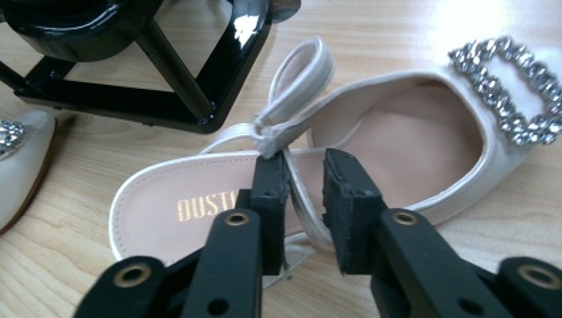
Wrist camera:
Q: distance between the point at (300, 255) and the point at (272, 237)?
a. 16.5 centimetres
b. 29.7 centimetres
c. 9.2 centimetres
c
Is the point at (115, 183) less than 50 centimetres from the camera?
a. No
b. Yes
b
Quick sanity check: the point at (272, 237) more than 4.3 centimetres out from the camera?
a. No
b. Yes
b
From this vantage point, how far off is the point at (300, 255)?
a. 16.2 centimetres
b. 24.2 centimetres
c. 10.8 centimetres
a
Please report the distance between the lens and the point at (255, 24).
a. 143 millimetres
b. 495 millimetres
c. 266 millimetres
c
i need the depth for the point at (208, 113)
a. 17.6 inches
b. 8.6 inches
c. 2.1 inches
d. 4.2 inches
b
